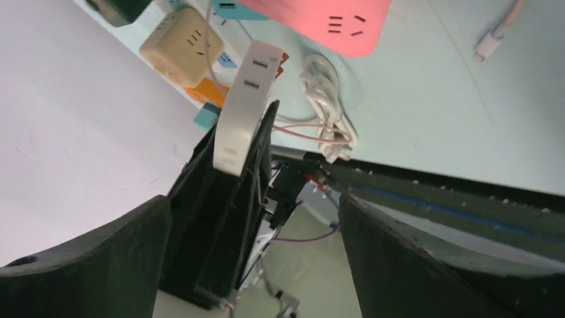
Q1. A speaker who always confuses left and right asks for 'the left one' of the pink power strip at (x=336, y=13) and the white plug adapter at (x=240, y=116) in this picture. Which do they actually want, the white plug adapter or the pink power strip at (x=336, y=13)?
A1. the pink power strip

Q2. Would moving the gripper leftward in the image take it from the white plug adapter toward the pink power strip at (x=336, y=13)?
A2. no

